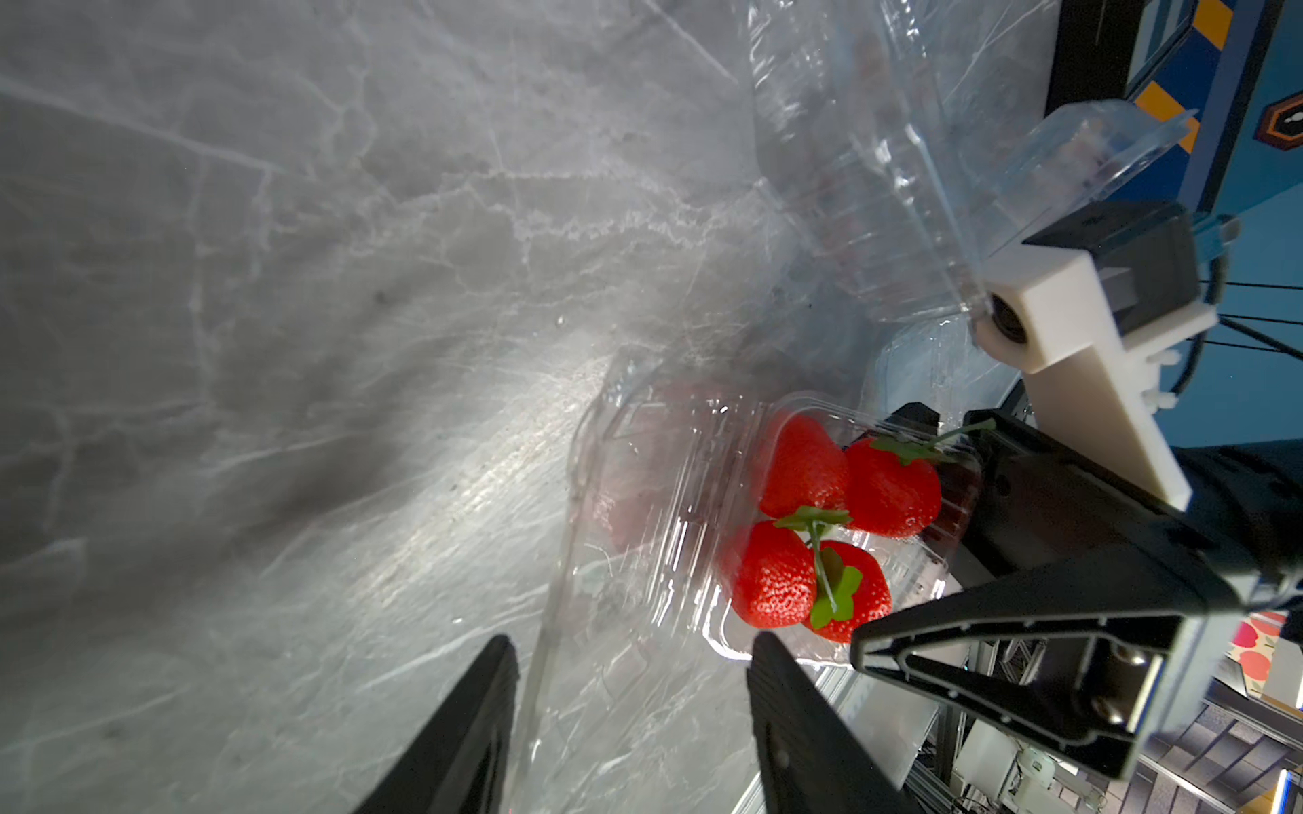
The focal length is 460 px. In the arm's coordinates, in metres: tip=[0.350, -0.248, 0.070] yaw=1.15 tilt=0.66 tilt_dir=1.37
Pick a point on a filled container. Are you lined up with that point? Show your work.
Filled container: at (715, 631)
Where the gripper would land if lowered straight down: (531, 532)
Gap right in the image ≈ 0.087 m
Gap up in the image ≈ -0.090 m
Image right, in the arm's axes = (cos(yaw), sin(yaw)) = (cos(1.15), sin(1.15)) = (0.408, 0.913)
Image up, in the arm's axes = (-sin(yaw), cos(yaw)) = (-0.913, 0.408)
Move = gap right × image right + gap up × image up = 0.087 × (0.408, 0.913) + (-0.090) × (-0.913, 0.408) = (0.118, 0.043) m
Target = tip + move = (0.350, -0.248) + (0.118, 0.043) = (0.468, -0.205) m
Length of the move = √(0.118² + 0.043²) = 0.126 m
Lined up (within 0.02 m)? 0.126 ≥ 0.02, so no
